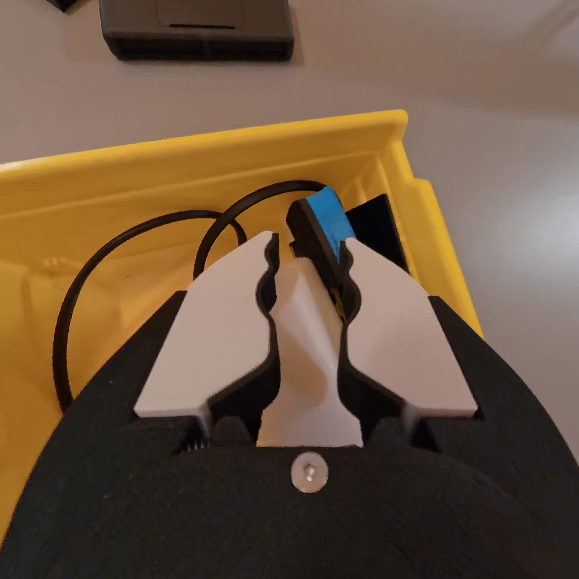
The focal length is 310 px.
depth reading for the spot at pixel (x=10, y=575): 5.1 centimetres
measured distance the spot at pixel (x=160, y=236) to the spot at pixel (x=172, y=106): 10.8 centimetres
sensor-to-spot at pixel (x=532, y=25) distance: 26.4 centimetres
farther target (the spot at pixel (x=173, y=43), the spot at pixel (x=391, y=574)): the spot at pixel (x=173, y=43)
